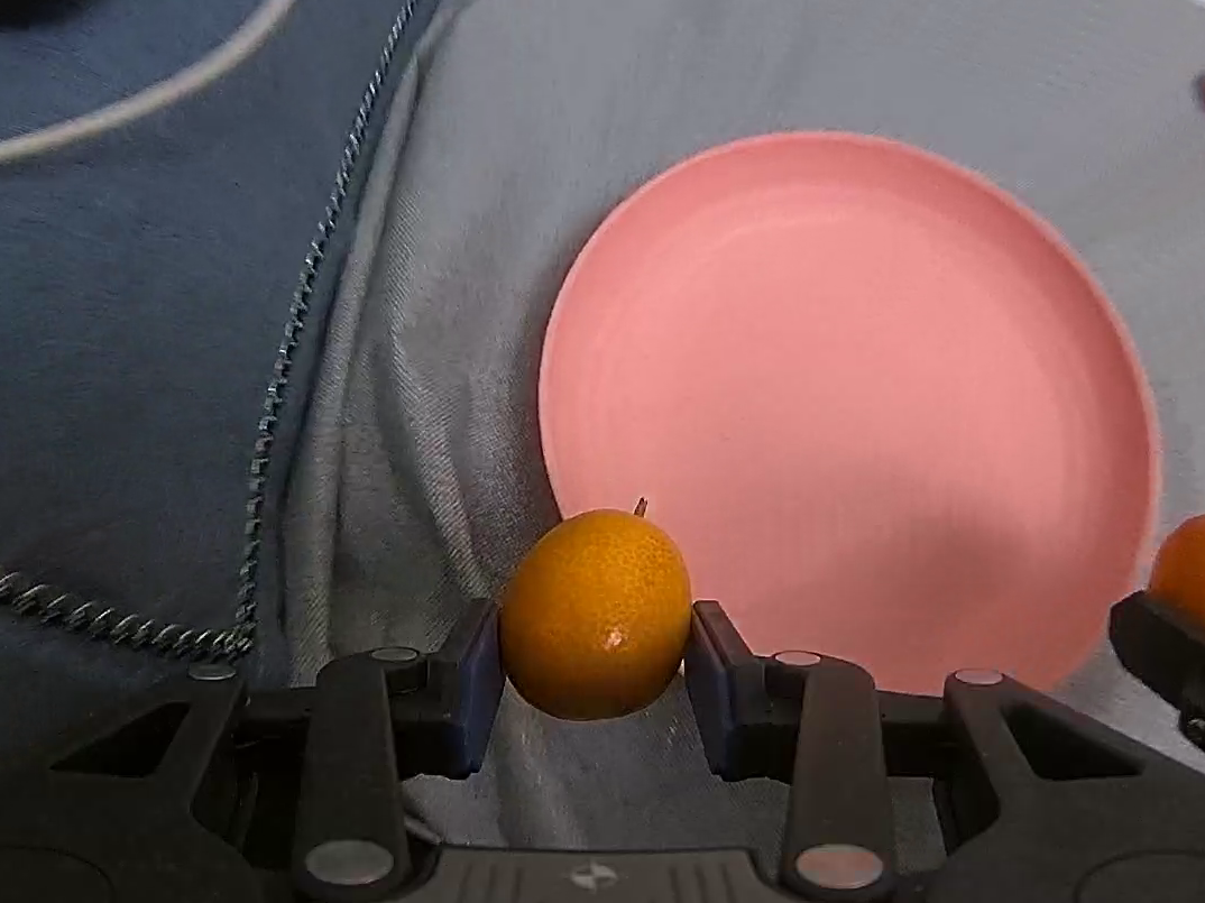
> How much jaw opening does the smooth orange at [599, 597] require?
32 millimetres
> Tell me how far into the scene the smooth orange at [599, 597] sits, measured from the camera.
134 millimetres
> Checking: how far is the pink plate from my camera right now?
256 millimetres
